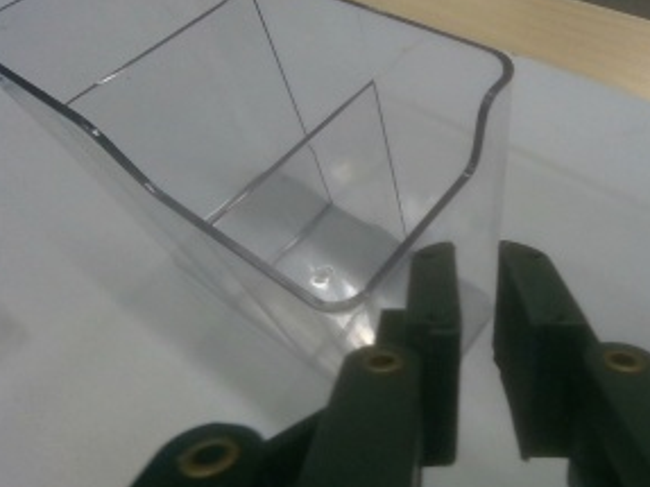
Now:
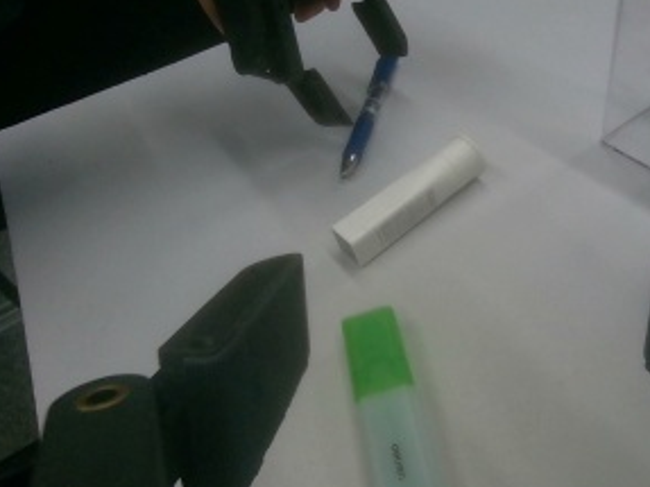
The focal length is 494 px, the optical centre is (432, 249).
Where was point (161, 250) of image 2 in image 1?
out of view
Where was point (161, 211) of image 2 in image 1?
out of view
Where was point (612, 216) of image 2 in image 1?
[158, 392]
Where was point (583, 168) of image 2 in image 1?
[140, 307]
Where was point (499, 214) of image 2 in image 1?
out of view
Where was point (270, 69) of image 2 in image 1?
out of view
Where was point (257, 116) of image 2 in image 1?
out of view
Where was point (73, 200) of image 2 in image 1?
out of view
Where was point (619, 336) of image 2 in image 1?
out of view
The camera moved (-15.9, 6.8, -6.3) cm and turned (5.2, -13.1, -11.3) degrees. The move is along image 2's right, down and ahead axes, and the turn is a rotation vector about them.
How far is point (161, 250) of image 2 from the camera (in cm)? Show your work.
Same point in image 1: out of view, so can't triangulate
Depth ≈ 27.9 cm
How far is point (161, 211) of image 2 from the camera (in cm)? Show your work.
Same point in image 1: out of view, so can't triangulate
Depth ≈ 30.1 cm
